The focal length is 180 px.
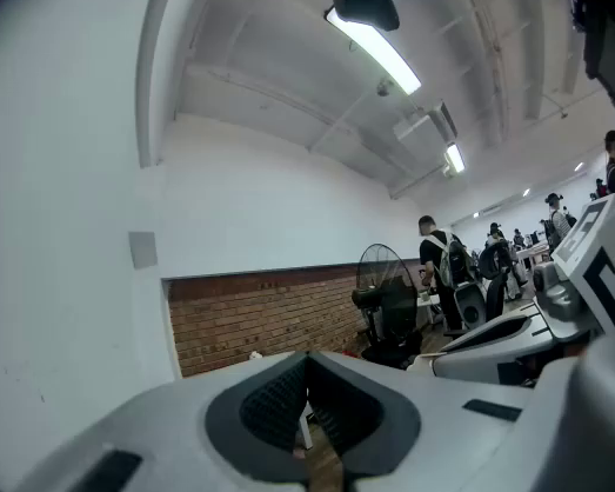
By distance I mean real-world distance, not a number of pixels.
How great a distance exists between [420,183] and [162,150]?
4411 mm

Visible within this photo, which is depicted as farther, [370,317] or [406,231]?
[406,231]

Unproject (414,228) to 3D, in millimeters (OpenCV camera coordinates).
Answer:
(2571, -452, 3926)

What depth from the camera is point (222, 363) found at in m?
1.025

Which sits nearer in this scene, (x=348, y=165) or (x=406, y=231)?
(x=348, y=165)

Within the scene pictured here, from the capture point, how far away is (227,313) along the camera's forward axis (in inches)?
47.04

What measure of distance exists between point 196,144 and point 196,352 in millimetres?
1746

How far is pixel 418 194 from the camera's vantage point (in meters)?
4.583

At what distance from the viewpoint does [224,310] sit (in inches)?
46.90

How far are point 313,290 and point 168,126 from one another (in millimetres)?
2146

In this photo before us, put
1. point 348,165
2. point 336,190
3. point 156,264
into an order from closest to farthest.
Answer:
1. point 156,264
2. point 336,190
3. point 348,165

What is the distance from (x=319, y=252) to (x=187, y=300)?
1.240 m

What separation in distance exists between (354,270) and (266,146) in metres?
1.846

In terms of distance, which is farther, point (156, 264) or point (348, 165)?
point (348, 165)

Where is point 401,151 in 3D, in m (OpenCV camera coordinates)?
(1.763, -1.824, 2.980)

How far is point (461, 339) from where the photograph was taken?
12.0 cm

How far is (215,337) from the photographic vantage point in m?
1.078

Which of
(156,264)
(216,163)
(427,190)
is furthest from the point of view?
(427,190)

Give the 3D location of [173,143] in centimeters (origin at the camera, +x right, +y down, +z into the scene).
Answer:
(-116.4, -93.7, 124.5)

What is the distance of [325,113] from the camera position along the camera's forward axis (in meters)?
1.983

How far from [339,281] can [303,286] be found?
1.651 feet

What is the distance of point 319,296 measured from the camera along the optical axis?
5.759 ft

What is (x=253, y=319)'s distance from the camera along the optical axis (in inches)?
50.72
